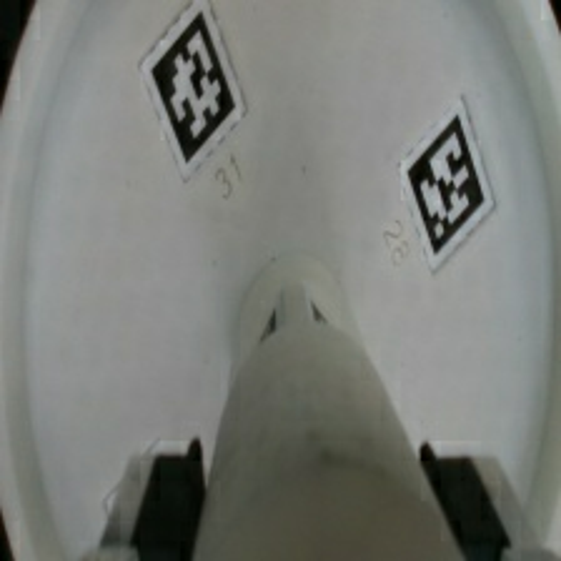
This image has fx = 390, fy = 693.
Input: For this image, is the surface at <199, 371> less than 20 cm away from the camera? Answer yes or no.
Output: yes
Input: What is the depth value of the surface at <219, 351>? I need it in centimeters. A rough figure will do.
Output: ~14 cm
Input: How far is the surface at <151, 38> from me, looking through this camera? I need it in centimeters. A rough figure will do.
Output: ~13 cm
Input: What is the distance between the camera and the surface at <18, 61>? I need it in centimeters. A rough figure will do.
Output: ~12 cm
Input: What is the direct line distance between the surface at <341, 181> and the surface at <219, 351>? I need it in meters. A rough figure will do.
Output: ~0.06 m
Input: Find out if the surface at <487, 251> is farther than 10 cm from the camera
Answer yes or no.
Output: yes
